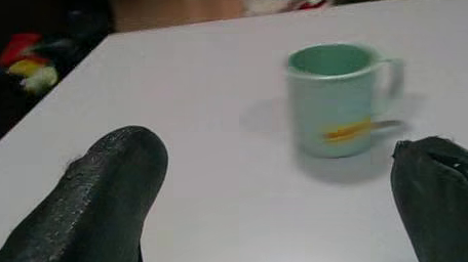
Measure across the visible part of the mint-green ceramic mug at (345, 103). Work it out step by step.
True size: about 10.0 cm
Edge pixels: (345, 44), (345, 156)
Size in pixels = 156 - 44 = 112 px
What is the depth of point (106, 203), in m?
0.069
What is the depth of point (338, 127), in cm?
34.0
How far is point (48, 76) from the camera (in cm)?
122.0
